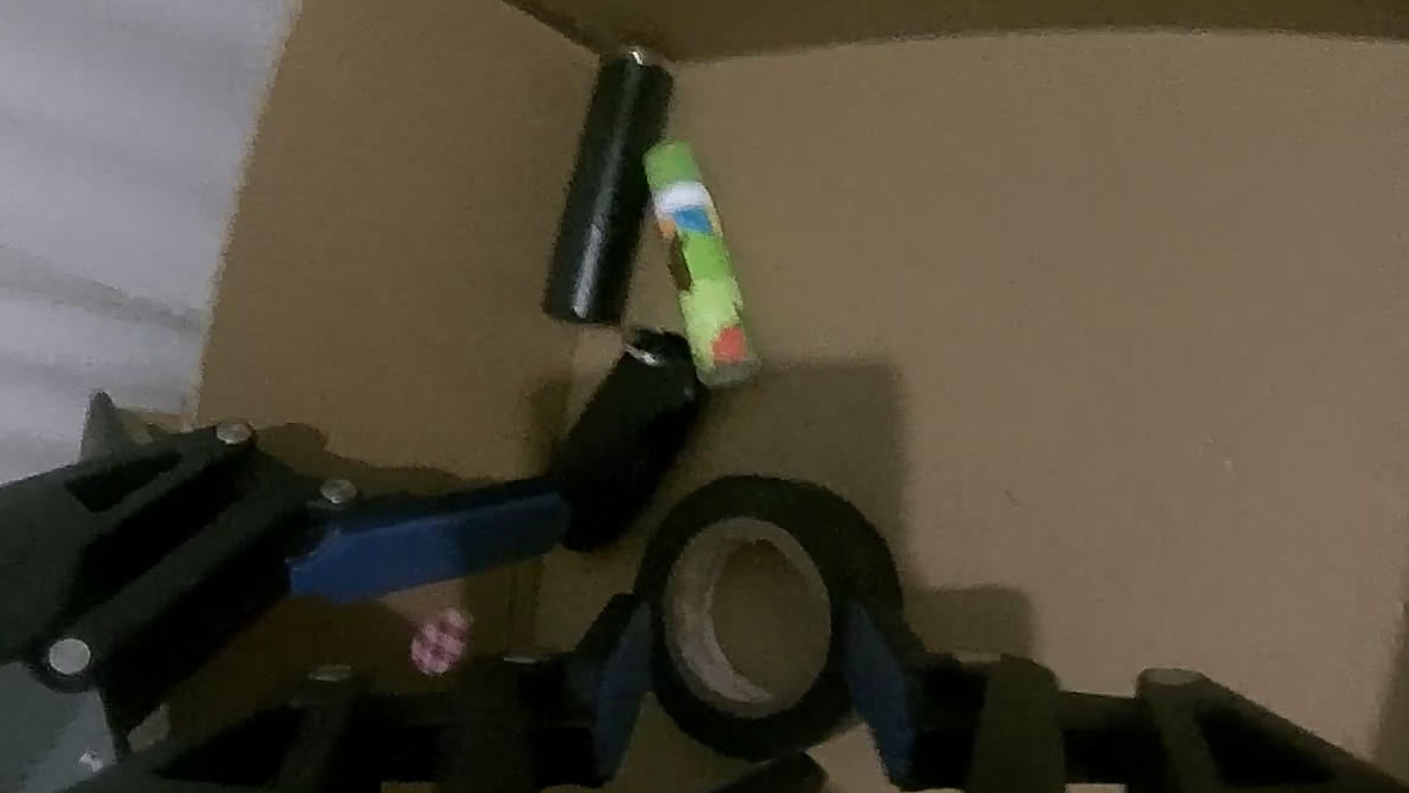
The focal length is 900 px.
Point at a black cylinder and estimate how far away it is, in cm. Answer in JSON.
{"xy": [597, 240], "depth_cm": 25.7}
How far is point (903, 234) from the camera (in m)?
0.228
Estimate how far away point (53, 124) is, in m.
0.788
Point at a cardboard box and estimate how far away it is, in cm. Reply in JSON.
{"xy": [1181, 105], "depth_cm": 18.8}
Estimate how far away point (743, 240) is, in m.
0.254
